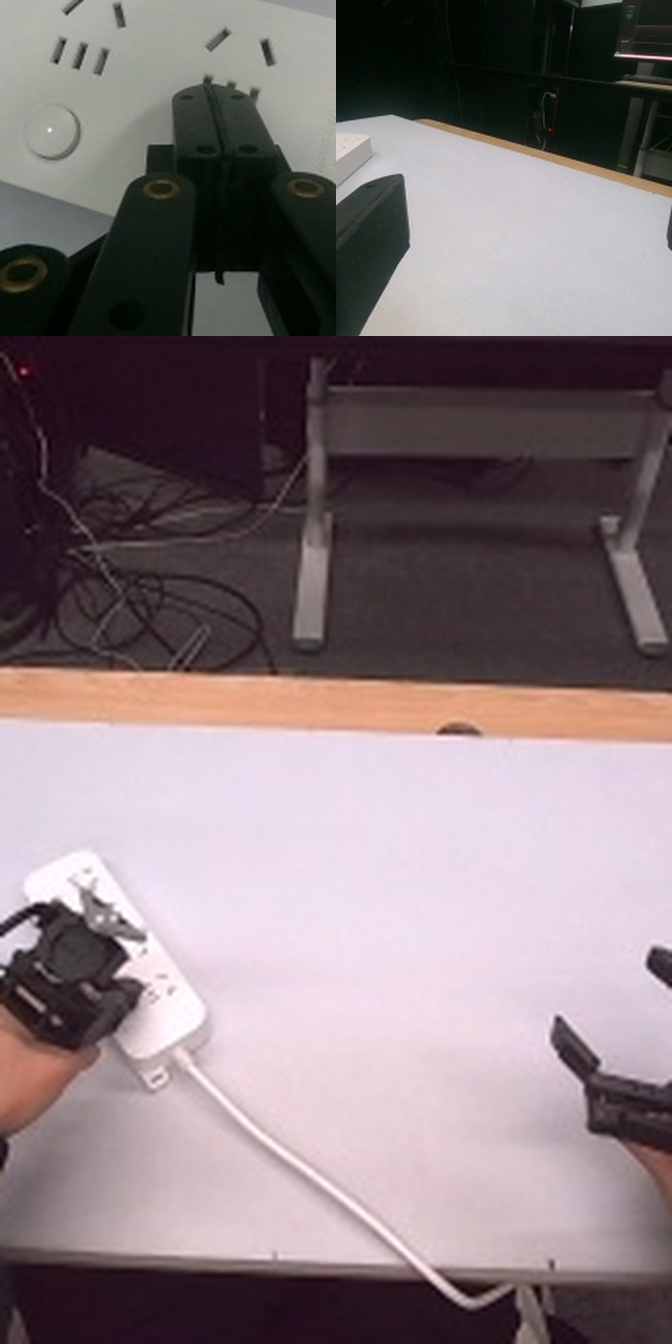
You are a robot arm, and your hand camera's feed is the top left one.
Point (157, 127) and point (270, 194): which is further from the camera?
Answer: Given point (157, 127) and point (270, 194), the farther one from the lens is point (157, 127).
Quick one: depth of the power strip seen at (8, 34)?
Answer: The estimated depth of the power strip seen at (8, 34) from the camera is 12.4 centimeters.
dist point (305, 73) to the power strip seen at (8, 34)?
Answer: Point (305, 73) and the power strip seen at (8, 34) are 8.6 centimeters apart.
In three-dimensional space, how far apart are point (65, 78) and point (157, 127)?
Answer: The distance from point (65, 78) to point (157, 127) is 3.0 centimeters.
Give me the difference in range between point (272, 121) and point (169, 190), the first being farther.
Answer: From the camera, point (272, 121) is more distant than point (169, 190) by 3.6 centimeters.
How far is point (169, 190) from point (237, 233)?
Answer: The straight-line distance between point (169, 190) and point (237, 233) is 1.7 centimeters.
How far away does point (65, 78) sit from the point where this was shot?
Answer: The camera is separated from point (65, 78) by 12.0 centimeters.
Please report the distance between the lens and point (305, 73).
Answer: Point (305, 73) sits 11.2 centimeters from the camera.
